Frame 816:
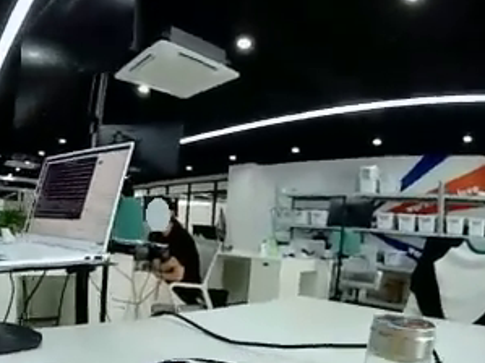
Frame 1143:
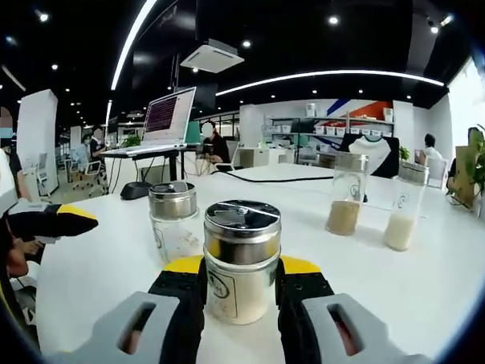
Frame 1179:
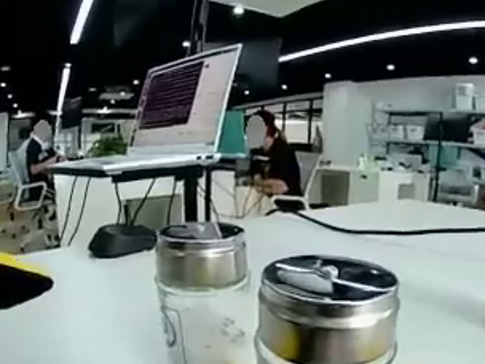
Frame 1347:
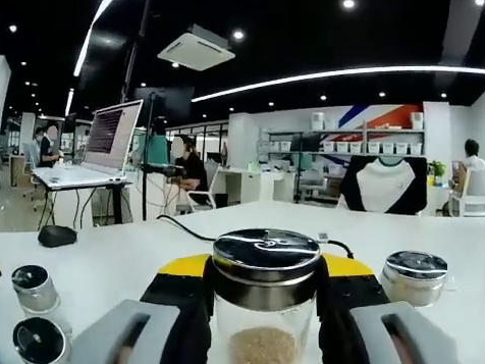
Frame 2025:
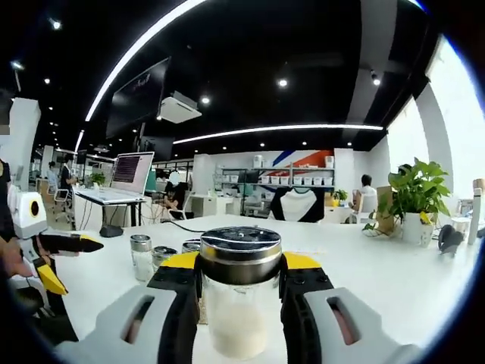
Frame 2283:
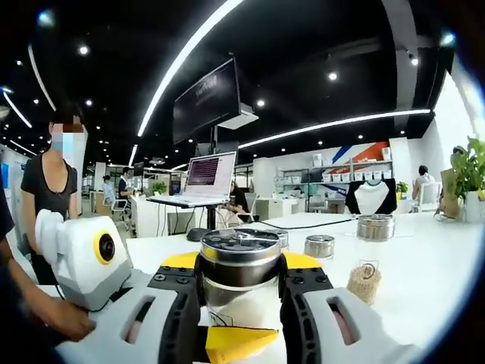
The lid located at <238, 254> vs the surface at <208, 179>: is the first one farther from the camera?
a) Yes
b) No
b
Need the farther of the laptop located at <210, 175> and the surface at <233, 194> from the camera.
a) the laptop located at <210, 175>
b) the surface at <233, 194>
b
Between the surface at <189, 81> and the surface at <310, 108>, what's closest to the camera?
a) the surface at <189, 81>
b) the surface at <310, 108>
a
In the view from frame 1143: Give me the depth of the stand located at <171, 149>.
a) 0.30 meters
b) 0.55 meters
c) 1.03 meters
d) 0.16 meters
b
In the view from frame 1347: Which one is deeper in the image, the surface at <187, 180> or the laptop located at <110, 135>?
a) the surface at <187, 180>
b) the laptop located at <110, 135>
a
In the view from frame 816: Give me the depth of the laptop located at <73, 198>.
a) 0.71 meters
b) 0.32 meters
a
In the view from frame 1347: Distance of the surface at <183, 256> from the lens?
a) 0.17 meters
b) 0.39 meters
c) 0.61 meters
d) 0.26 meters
b
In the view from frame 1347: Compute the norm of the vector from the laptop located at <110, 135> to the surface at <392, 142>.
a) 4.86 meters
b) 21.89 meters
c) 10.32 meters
a
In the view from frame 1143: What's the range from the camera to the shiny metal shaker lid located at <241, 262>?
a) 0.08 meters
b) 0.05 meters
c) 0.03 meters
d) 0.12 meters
a
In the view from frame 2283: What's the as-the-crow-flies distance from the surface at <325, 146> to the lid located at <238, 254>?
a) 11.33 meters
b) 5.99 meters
b
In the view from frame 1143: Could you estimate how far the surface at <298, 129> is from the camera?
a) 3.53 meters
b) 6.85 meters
a
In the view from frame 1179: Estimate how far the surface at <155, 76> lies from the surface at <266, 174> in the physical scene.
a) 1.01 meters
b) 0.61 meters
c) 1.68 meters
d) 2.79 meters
c
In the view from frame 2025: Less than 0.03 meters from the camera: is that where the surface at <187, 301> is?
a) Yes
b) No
b
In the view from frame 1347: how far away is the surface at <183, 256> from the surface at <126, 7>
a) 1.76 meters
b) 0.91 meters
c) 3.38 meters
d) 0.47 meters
c
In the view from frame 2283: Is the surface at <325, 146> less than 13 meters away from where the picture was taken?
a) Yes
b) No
a
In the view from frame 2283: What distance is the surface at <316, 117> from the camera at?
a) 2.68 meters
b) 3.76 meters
b
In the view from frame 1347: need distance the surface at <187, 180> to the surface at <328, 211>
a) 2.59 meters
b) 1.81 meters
b
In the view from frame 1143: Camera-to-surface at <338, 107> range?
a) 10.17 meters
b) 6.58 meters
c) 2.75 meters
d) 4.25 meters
d
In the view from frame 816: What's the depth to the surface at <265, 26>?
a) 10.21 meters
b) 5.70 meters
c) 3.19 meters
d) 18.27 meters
c
